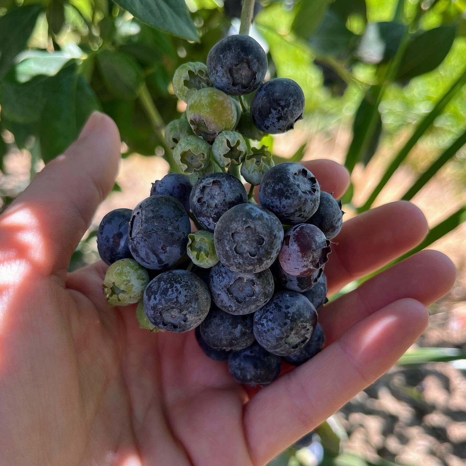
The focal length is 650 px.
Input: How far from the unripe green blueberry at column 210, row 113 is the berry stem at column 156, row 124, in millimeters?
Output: roughly 62 mm
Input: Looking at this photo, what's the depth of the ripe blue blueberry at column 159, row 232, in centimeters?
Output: roughly 15.6 cm
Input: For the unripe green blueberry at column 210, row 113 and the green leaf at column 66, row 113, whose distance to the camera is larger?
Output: the green leaf
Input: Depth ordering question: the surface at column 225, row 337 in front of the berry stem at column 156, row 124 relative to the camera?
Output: yes
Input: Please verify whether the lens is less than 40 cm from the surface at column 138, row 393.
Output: yes
